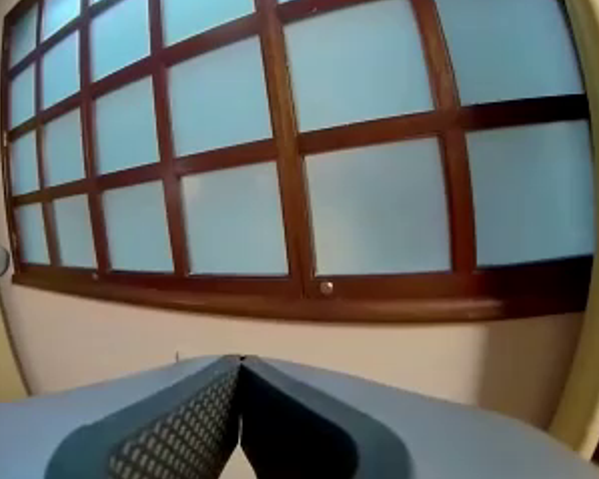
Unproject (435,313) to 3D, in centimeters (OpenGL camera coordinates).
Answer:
(23.0, -12.6, -50.5)

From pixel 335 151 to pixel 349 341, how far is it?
13.60 inches

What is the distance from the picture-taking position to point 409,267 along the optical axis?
1.718 ft

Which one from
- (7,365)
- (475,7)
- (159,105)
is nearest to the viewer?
(475,7)

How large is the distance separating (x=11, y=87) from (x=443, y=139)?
56.09 inches

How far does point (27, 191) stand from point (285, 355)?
3.358 ft

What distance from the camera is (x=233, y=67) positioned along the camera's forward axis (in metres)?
0.526

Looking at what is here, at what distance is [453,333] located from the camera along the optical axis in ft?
1.681

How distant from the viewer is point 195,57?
0.541 meters

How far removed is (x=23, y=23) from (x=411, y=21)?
132.7cm

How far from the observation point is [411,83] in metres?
0.459

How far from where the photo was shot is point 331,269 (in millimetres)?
560

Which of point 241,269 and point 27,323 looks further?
point 27,323

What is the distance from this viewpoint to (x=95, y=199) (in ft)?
2.268

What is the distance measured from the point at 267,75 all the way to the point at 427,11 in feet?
1.011

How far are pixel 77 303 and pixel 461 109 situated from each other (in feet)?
3.534

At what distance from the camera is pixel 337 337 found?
568 millimetres

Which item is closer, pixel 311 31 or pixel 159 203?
pixel 311 31

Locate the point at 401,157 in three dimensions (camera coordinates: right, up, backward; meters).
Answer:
(0.173, 0.132, -0.490)

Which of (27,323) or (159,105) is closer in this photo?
(159,105)

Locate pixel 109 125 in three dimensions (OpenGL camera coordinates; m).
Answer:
(-0.483, 0.288, -0.637)

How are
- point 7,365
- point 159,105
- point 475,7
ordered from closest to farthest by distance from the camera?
1. point 475,7
2. point 159,105
3. point 7,365

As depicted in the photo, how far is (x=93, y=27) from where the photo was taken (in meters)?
0.592
